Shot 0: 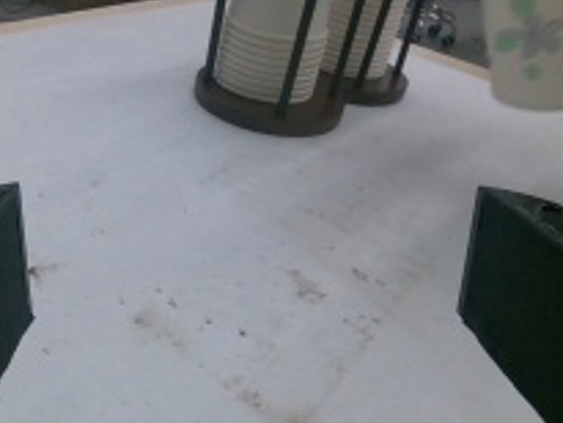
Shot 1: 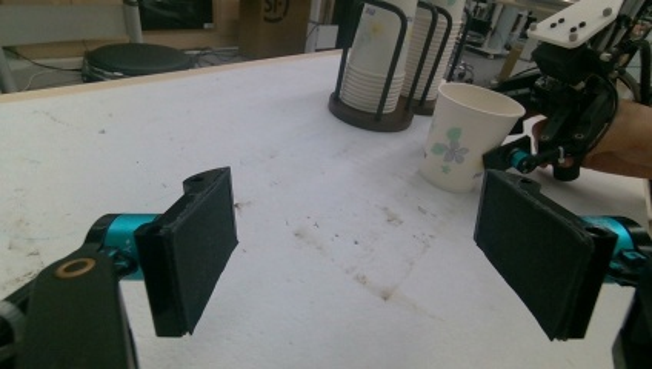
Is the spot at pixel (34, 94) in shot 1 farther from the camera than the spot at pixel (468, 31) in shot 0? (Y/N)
N.
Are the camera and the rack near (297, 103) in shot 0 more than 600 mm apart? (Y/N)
N.
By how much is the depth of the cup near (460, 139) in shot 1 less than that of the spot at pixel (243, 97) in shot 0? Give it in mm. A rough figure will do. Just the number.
124
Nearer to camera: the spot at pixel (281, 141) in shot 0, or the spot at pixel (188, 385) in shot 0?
spot at pixel (188, 385) in shot 0
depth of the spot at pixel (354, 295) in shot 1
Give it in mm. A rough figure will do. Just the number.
192
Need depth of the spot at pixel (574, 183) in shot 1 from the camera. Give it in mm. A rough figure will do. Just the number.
361
